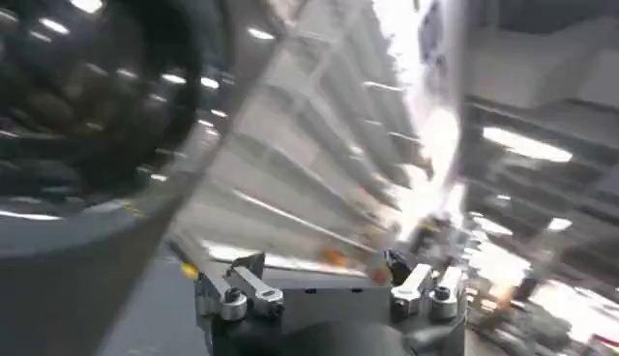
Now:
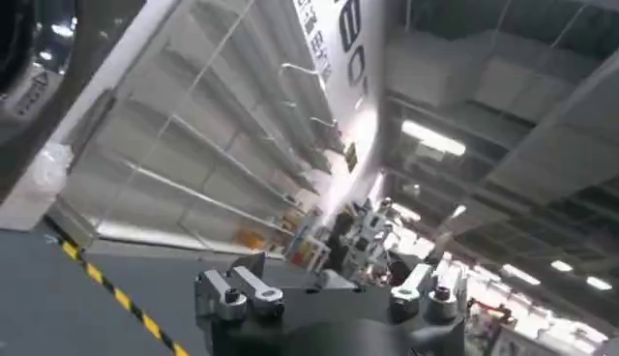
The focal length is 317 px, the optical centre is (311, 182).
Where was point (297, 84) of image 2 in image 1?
[378, 101]
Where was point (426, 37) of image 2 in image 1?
[513, 36]
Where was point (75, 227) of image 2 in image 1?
[192, 250]
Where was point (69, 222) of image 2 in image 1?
[188, 245]
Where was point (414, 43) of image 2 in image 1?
[499, 44]
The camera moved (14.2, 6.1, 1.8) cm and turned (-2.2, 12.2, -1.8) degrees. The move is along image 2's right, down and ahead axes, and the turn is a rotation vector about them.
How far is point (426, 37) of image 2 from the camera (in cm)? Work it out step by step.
Same point in image 1: (513, 36)
Lens distortion: small
Corrected for the turn = (513, 36) rotated by (2.2, -12.2, 1.8) degrees = (435, 42)
Shift in x = 435 - 426 = 9 px, too small to triangulate
Depth by eye: about 400.4 cm
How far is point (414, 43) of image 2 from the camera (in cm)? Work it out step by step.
Same point in image 1: (499, 44)
Lens distortion: small
Corrected for the turn = (499, 44) rotated by (2.2, -12.2, 1.8) degrees = (423, 48)
Shift in x = 423 - 414 = 9 px, too small to triangulate
Depth by eye: about 405.5 cm
